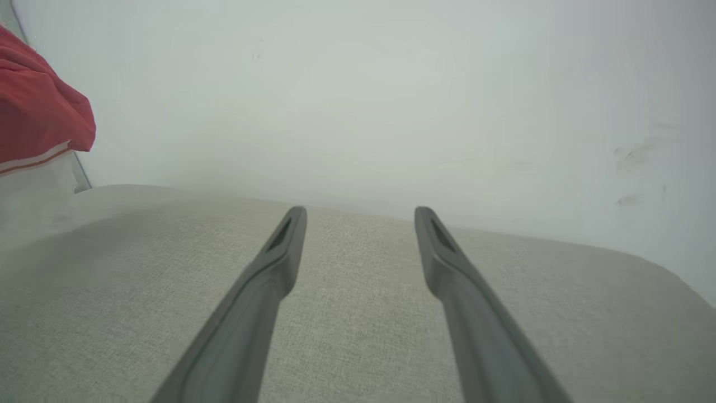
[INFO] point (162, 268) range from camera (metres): 0.328
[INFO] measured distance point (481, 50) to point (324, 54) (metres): 0.281
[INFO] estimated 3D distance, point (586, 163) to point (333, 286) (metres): 0.511
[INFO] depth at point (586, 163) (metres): 0.488
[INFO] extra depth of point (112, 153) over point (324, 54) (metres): 0.262
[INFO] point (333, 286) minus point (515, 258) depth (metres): -0.060
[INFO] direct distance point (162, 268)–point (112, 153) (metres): 0.692
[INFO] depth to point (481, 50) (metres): 0.455
